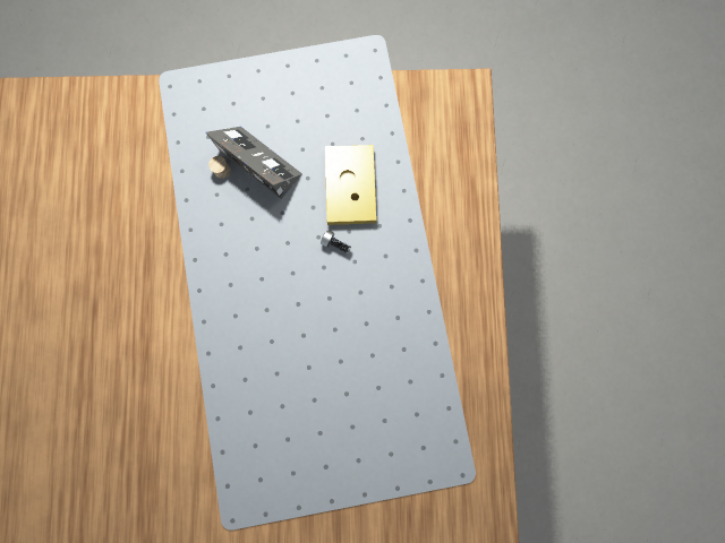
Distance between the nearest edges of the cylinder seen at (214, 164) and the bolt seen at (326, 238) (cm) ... 17
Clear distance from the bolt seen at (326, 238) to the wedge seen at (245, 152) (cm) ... 8
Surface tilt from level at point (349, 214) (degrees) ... 0
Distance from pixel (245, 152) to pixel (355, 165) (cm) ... 15
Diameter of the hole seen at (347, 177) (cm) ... 2
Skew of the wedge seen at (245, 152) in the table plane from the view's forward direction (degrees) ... 51
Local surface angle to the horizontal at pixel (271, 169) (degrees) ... 54
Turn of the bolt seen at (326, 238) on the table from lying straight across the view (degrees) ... 29
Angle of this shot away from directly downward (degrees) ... 8
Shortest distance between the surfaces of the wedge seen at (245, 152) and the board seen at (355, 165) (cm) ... 3
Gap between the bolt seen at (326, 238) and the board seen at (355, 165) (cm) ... 1
